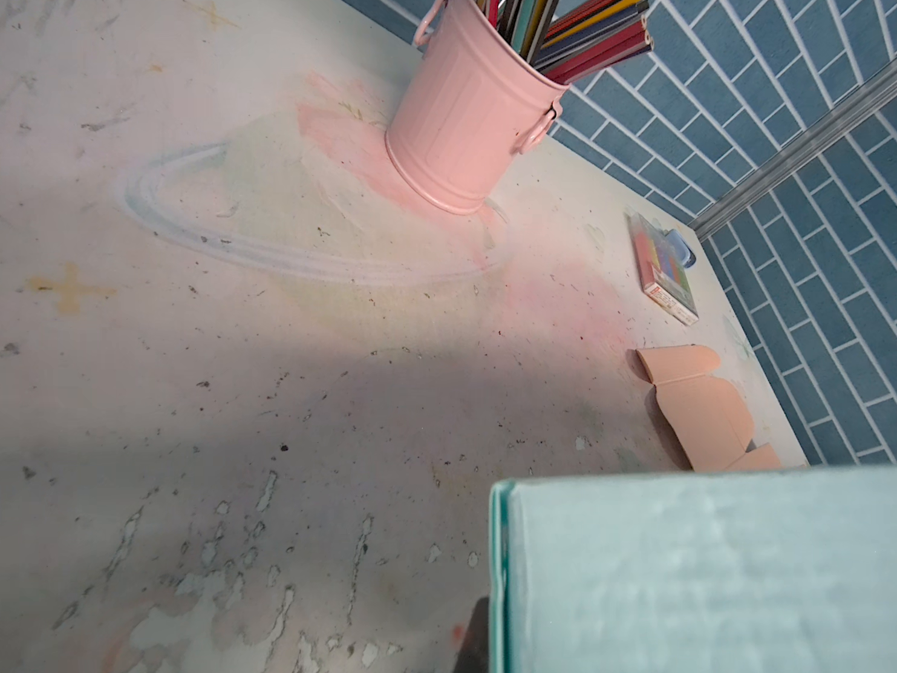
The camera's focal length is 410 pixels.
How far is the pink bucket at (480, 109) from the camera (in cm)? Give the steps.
Physical size ≈ 11.9 cm
Edges: (396, 168), (508, 45)
Size in pixels = √((508 − 396)² + (168 − 45)²) = 166 px
Depth = focal length × physical size / size in pixels = 410 × 11.9 / 166 = 29.4 cm
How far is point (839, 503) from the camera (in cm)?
6.8
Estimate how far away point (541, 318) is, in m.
0.358
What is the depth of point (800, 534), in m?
0.065
